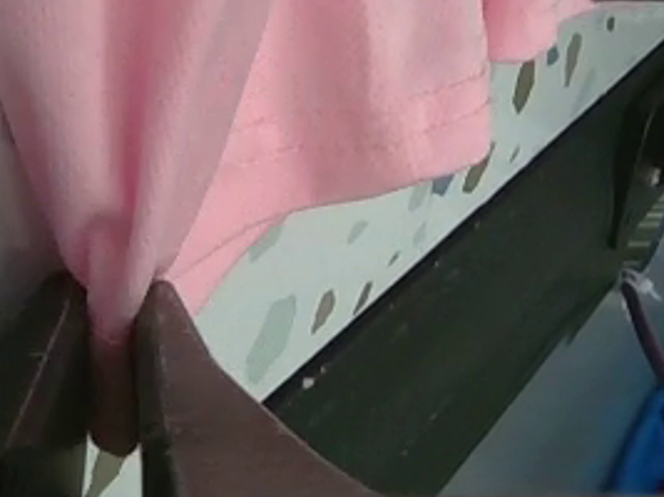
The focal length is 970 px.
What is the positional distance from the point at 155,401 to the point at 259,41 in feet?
0.232

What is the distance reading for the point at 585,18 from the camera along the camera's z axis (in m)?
0.328

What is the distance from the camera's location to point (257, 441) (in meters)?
0.086

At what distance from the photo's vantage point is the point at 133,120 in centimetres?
12.4

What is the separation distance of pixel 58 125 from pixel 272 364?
0.116 metres

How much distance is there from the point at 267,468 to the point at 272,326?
5.42 inches

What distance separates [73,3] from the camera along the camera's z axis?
0.110 m

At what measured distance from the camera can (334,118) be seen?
161mm

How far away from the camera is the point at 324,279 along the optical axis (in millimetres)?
231

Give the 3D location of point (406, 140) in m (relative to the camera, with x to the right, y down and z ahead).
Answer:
(0.012, -0.018, 0.166)

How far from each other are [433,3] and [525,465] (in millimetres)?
360

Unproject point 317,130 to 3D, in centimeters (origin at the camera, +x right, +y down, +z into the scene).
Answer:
(-0.3, -2.0, 16.1)

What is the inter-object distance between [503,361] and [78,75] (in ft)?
0.940

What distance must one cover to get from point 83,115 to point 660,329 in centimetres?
65.3

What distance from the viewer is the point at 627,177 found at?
424 mm

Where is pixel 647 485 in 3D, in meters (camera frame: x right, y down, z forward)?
(0.223, 0.168, 0.770)

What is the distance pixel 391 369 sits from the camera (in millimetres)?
283

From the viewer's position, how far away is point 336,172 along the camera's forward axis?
0.165 m
